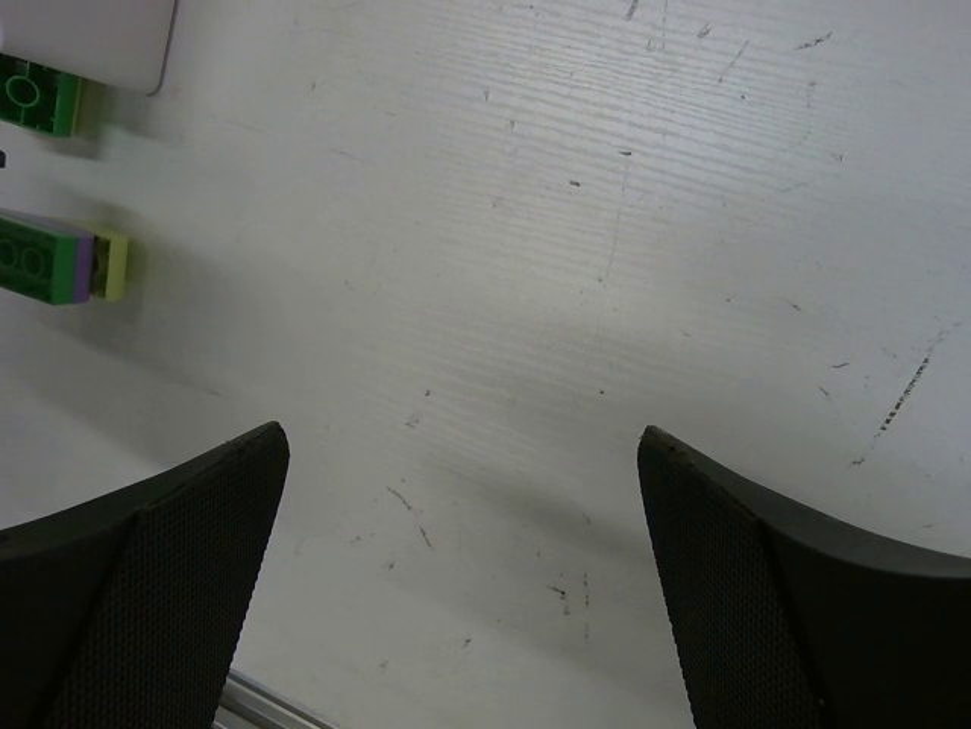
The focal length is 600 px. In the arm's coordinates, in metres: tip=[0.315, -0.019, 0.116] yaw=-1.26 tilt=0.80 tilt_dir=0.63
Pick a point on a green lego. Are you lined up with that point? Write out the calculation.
Green lego: at (38, 94)
Spot straight below the gripper: (551, 379)
Error right in the picture ≈ -0.242 m
Error up in the picture ≈ 0.127 m
Picture right, in the arm's axes = (cos(yaw), sin(yaw)) = (cos(-1.26), sin(-1.26)) = (0.306, -0.952)
Picture up, in the arm's axes = (-sin(yaw), cos(yaw)) = (0.952, 0.306)
Move = error right * picture right + error up * picture up = -0.242 * (0.306, -0.952) + 0.127 * (0.952, 0.306) = (0.047, 0.269) m
Target = tip + move = (0.315, -0.019) + (0.047, 0.269) = (0.362, 0.250) m
Length of the move = sqrt(0.047^2 + 0.269^2) = 0.273 m
Lined up (within 0.02 m)? 0.273 >= 0.02, so no
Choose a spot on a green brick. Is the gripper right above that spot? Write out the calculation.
Green brick: at (35, 257)
Spot straight below the gripper: (551, 379)
Error right in the picture ≈ -0.228 m
Error up in the picture ≈ 0.050 m
Picture right, in the arm's axes = (cos(yaw), sin(yaw)) = (cos(-1.26), sin(-1.26)) = (0.306, -0.952)
Picture up, in the arm's axes = (-sin(yaw), cos(yaw)) = (0.952, 0.306)
Move = error right * picture right + error up * picture up = -0.228 * (0.306, -0.952) + 0.050 * (0.952, 0.306) = (-0.022, 0.232) m
Target = tip + move = (0.315, -0.019) + (-0.022, 0.232) = (0.293, 0.213) m
Length of the move = sqrt((-0.022)^2 + 0.232^2) = 0.233 m
Lined up (within 0.02 m)? 0.233 >= 0.02, so no
